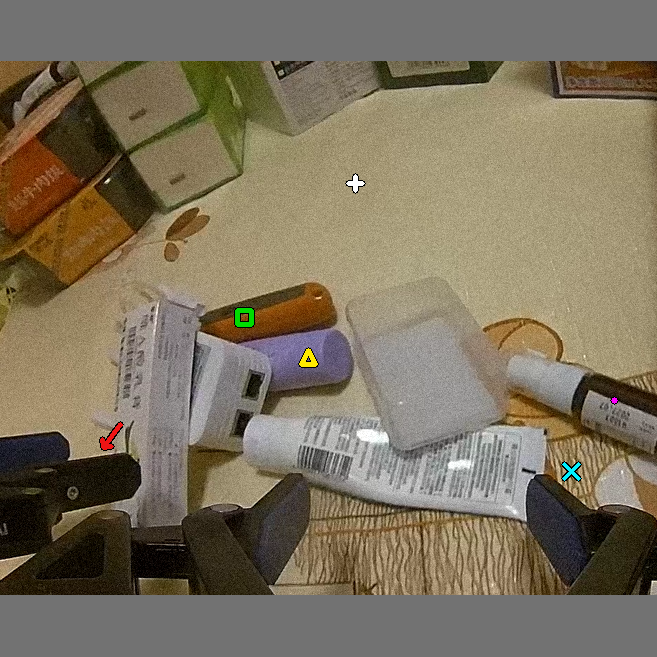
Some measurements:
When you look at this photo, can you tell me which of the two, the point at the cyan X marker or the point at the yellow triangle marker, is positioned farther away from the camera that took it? The point at the yellow triangle marker.
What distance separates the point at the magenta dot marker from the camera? ~7.4in.
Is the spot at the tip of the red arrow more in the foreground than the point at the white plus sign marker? Yep.
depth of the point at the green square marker ~12.7in.
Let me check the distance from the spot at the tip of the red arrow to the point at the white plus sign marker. ~11.1in.
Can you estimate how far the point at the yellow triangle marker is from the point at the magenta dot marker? ~5.9in.
